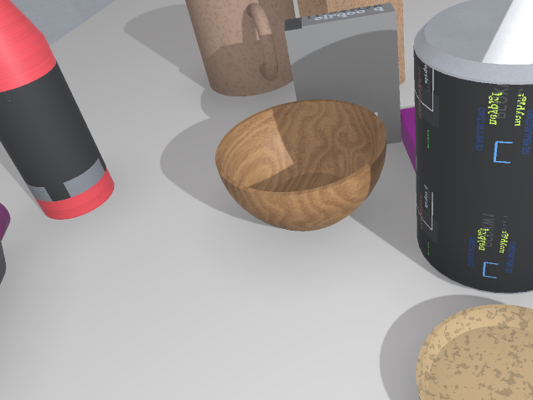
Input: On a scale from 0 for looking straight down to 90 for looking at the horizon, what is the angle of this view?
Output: 53°
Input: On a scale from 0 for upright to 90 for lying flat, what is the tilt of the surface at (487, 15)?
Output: 90°
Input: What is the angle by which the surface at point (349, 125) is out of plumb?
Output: 14°
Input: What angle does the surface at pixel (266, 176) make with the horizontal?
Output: 51°
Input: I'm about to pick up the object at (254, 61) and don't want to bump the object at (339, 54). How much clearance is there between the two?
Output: 5.7 centimeters
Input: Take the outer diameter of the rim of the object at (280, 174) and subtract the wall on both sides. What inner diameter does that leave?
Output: 8.6 centimeters
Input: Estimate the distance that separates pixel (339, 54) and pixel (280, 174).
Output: 7.8 centimeters
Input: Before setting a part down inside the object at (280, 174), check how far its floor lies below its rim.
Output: 3.9 centimeters
